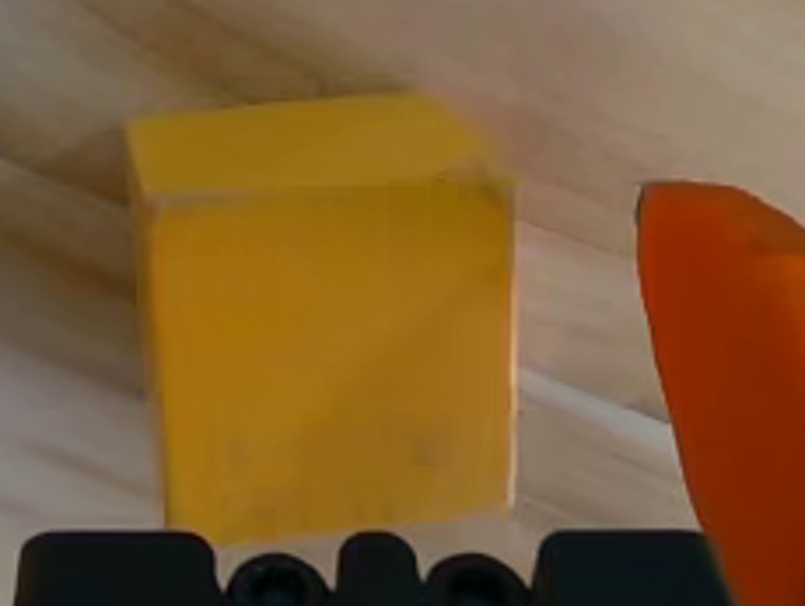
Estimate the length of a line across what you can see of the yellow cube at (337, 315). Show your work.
Actual size ≈ 3.9 cm
Edge pixels: (143, 330), (513, 302)
Size in pixels = √((513 - 143)² + (330 - 302)²) = 371 px
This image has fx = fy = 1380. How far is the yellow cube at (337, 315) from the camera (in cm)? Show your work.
Distance = focal length × actual size / size in pixels = 1380 × 3.9 / 371 = 14.5 cm
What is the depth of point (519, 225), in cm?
18.5
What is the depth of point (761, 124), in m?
0.19
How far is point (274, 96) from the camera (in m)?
0.18
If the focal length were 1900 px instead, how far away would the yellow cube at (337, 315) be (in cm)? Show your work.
Distance = focal length × actual size / size in pixels = 1900 × 3.9 / 371 = 20.0 cm
